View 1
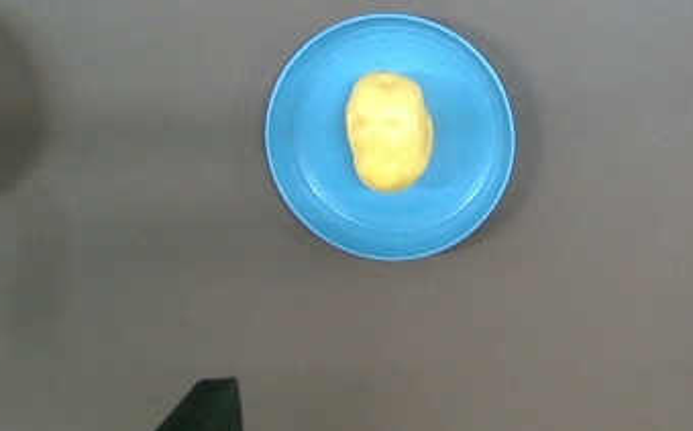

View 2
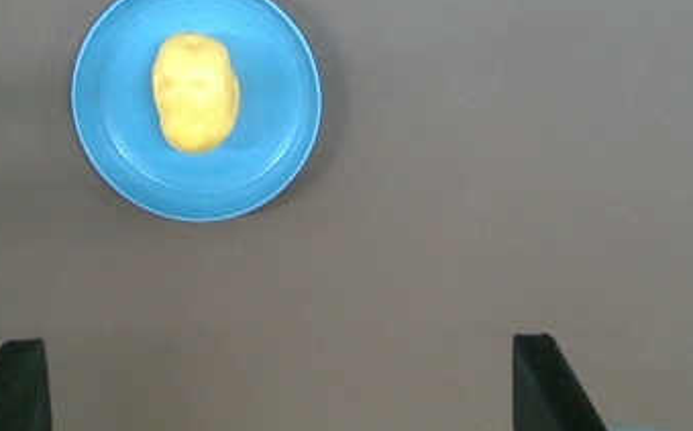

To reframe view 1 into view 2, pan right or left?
right

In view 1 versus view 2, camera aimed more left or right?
left

